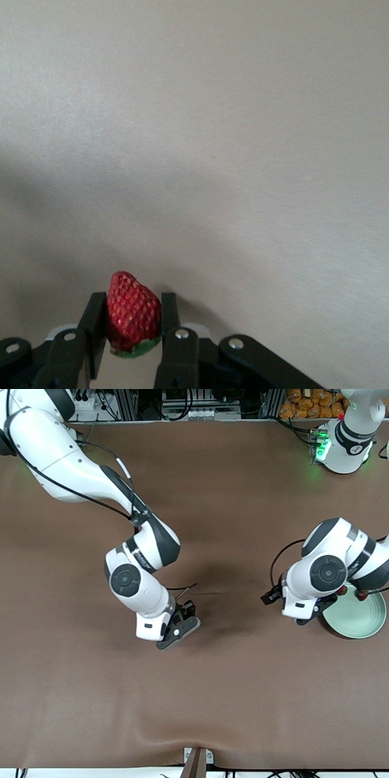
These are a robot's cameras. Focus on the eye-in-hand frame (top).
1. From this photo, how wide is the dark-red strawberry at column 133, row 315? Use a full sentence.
The real width of the dark-red strawberry at column 133, row 315 is roughly 2.4cm.
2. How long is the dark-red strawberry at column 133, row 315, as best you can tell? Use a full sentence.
The overall length of the dark-red strawberry at column 133, row 315 works out to 3.7cm.
